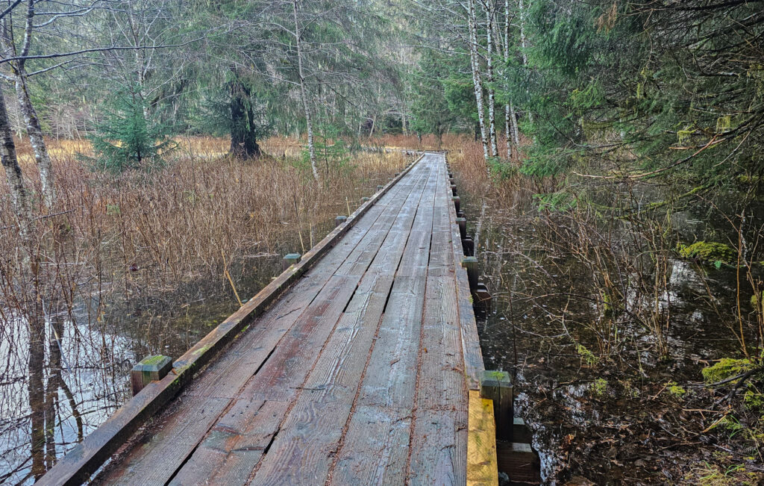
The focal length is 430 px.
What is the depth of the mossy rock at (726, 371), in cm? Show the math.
Edge pixels: (704, 378), (755, 363)
True size ~ 37.6 cm
Size in the image = sqrt((755 - 704)**2 + (378 - 363)**2) = 53 px
Depth = focal length * true size / size in the image = 430 * 37.6 / 53 = 305.1 cm
